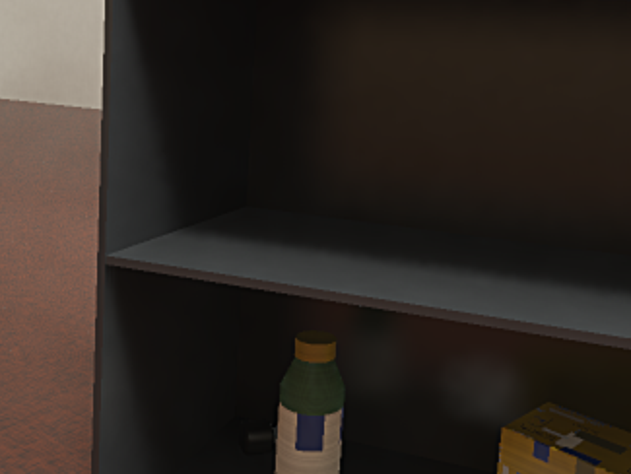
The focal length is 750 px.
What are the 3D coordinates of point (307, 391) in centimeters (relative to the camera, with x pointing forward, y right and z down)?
(54.0, -0.5, 10.8)

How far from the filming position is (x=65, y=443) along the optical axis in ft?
2.100

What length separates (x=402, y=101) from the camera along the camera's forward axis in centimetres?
59.1

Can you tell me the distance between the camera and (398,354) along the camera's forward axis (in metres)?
0.631

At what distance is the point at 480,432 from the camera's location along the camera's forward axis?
0.620 metres

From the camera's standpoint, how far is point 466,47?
1.858 ft

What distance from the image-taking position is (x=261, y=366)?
67.6 cm

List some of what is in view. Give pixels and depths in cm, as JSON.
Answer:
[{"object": "bottle", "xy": [309, 424], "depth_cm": 54.3}]

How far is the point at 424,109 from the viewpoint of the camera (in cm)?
58.6

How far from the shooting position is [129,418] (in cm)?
51.8
